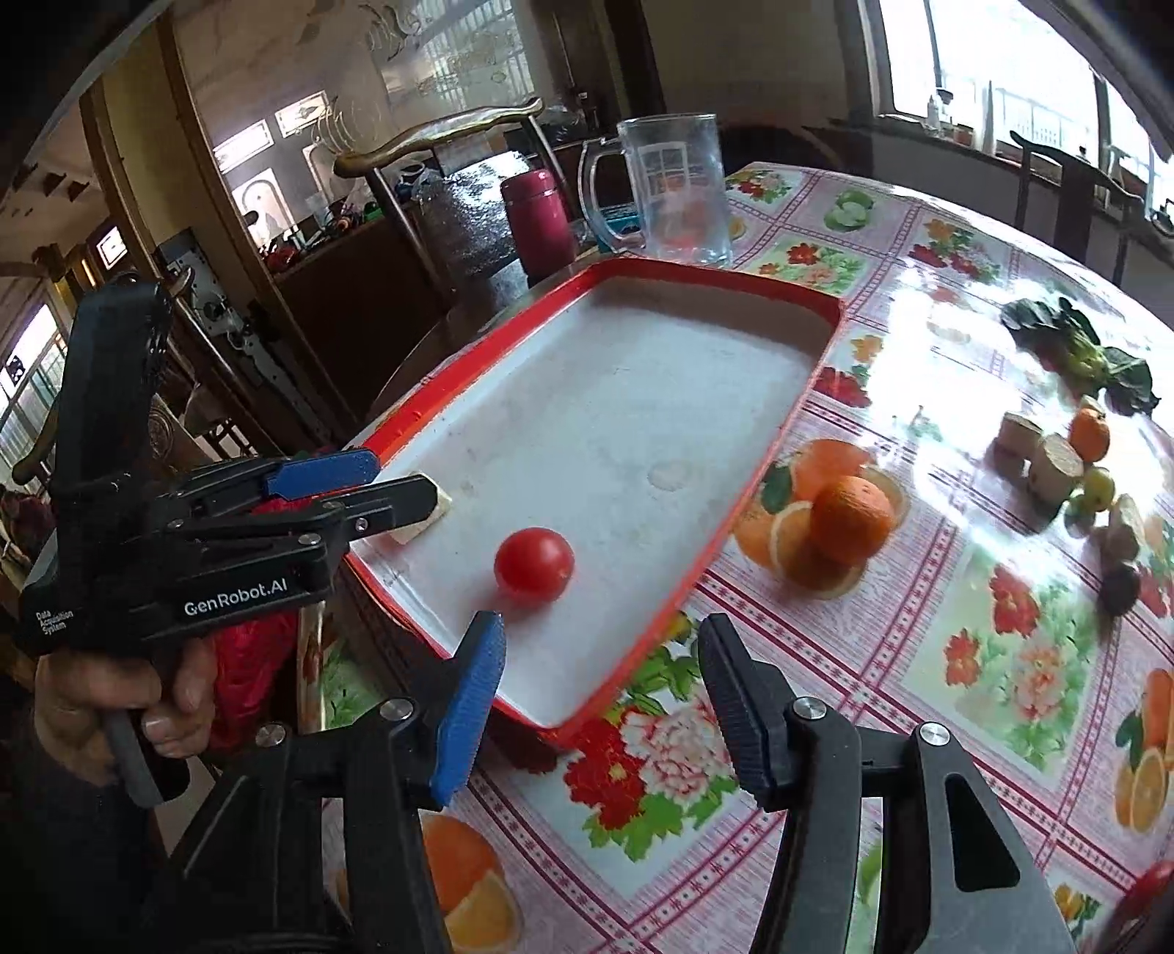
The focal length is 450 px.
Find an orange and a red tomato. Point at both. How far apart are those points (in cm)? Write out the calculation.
Orange: at (853, 518), depth ≈ 15.4 cm
Red tomato: at (534, 563), depth ≈ 17.6 cm
Offset across the image ≈ 12.5 cm
Depth offset = 17.6 - 15.4 = 2.2 cm
Total distance = sqrt(offset across the image^2 + depth offset^2) = sqrt(12.5^2 + 2.2^2) = 12.7 cm
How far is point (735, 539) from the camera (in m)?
0.19
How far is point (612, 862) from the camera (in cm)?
11.8
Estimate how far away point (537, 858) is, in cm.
12.3
